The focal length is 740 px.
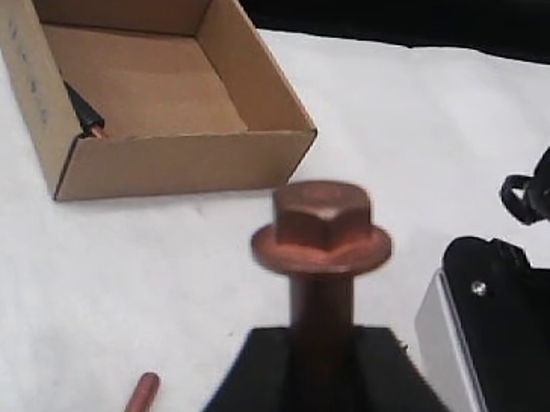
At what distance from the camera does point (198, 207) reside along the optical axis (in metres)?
0.439

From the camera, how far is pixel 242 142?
42.3cm

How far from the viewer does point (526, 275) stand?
0.261 metres

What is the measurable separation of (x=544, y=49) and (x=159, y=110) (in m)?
0.575

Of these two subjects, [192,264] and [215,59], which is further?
[215,59]

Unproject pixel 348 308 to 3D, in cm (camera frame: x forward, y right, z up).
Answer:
(10.3, 1.0, -1.4)

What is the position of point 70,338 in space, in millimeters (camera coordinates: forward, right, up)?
(350, -93, -61)

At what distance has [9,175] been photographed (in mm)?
397

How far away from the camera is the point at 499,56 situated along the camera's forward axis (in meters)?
0.795

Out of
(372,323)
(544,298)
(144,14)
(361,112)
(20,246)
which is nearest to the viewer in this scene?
(544,298)

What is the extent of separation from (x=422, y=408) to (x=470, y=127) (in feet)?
1.900

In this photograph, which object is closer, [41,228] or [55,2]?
[41,228]

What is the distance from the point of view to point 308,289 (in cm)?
10.1

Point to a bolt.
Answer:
(321, 245)

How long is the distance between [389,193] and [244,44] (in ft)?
0.478

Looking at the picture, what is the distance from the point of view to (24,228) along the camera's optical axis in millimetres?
379

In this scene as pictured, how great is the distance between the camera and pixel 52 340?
34.6cm

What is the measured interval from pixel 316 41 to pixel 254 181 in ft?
0.692
